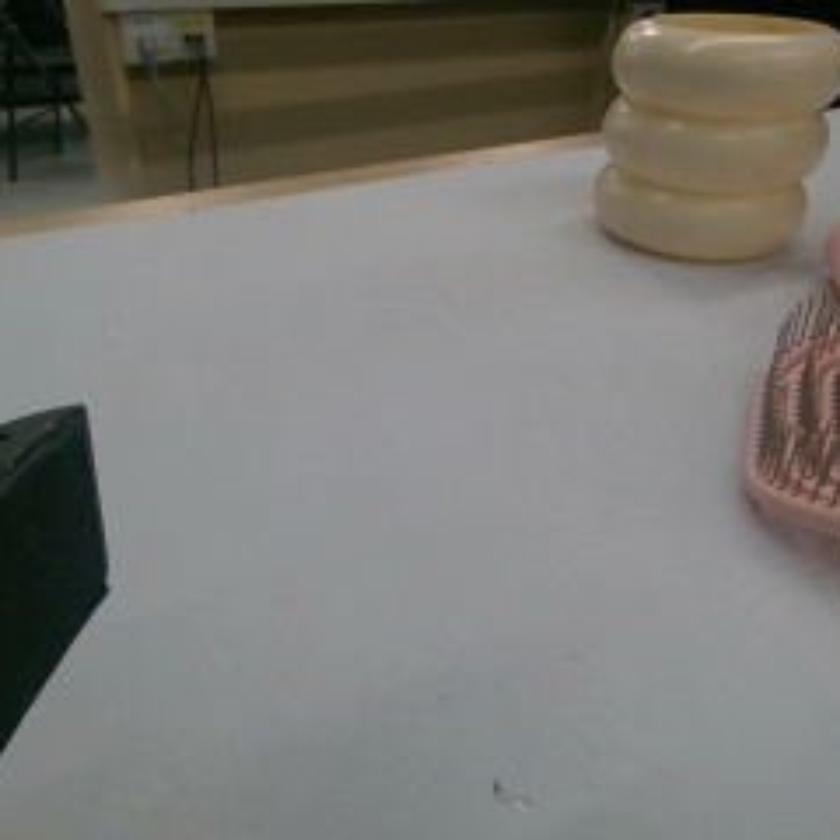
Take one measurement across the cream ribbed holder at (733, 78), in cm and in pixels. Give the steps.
True size ~ 9.6 cm
Opposite edges: (607, 119), (822, 150)
Size in pixels = sqrt((822 - 607)**2 + (150 - 119)**2) = 217 px
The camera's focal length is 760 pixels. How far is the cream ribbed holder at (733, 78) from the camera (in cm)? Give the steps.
Distance = focal length * true size / size in pixels = 760 * 9.6 / 217 = 33.6 cm
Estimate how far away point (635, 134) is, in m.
0.35
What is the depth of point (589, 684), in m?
0.16
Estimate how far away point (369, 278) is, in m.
0.35
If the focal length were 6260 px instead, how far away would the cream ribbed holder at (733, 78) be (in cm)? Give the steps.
Distance = focal length * true size / size in pixels = 6260 * 9.6 / 217 = 276.9 cm
